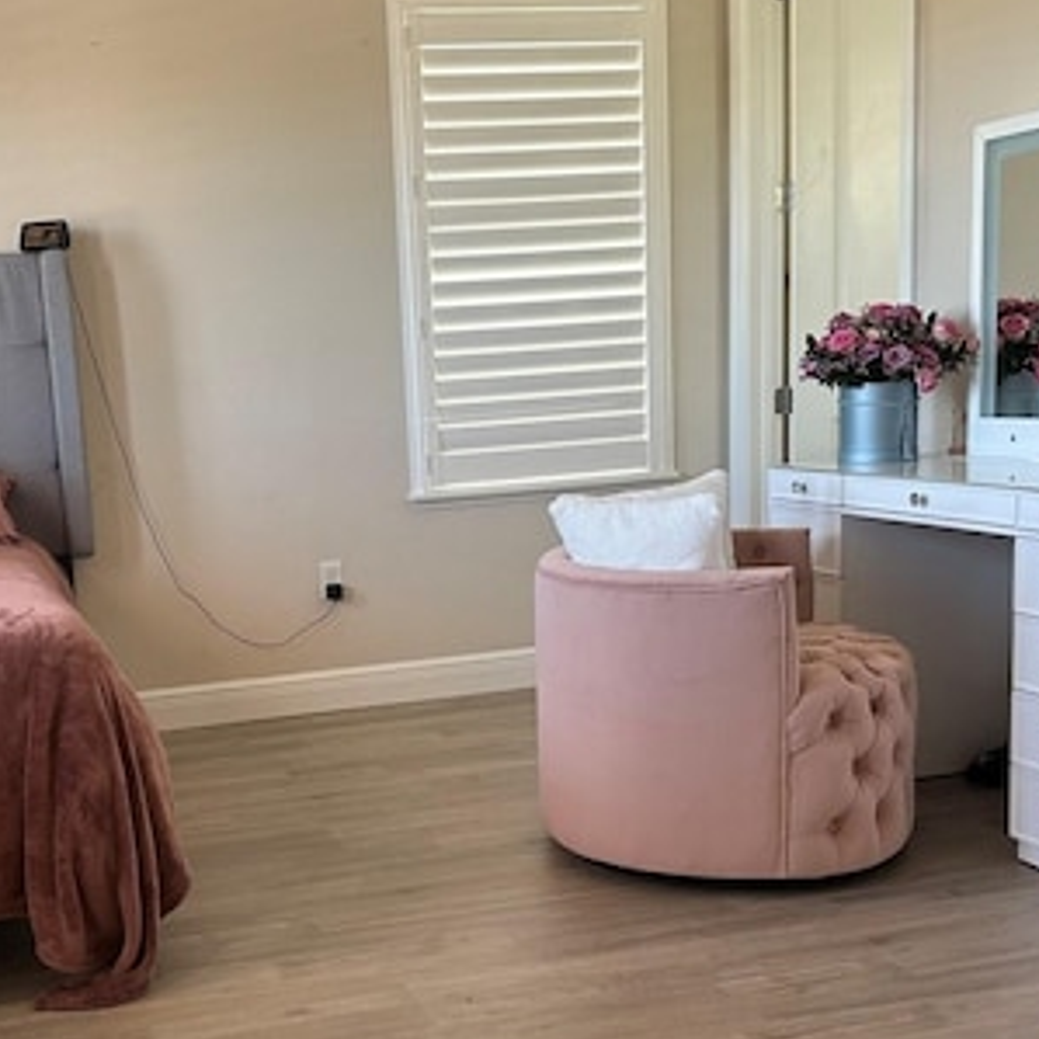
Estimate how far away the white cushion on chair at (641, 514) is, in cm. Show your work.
Endpoints: (554, 529), (727, 513)
Physical size ≈ 35.4 cm
Size in pixels = √((727 − 554)² + (529 − 513)²) = 174 px
Focal length ≈ 1490 px
Distance from the camera = focal length × physical size ÷ size in pixels = 1490 × 35.4 ÷ 174 = 303.1 cm
